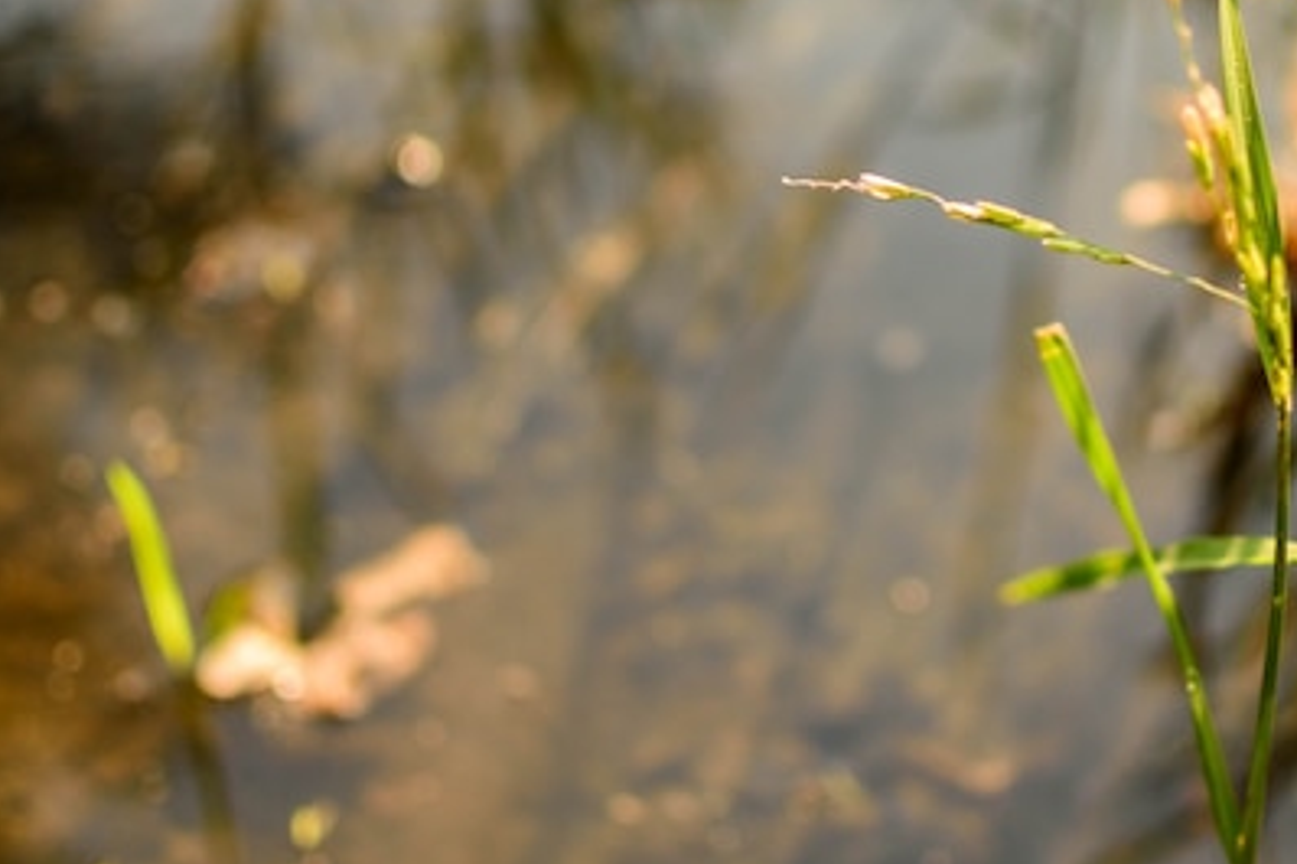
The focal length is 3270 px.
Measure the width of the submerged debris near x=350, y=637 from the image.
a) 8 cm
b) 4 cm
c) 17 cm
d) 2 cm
b)
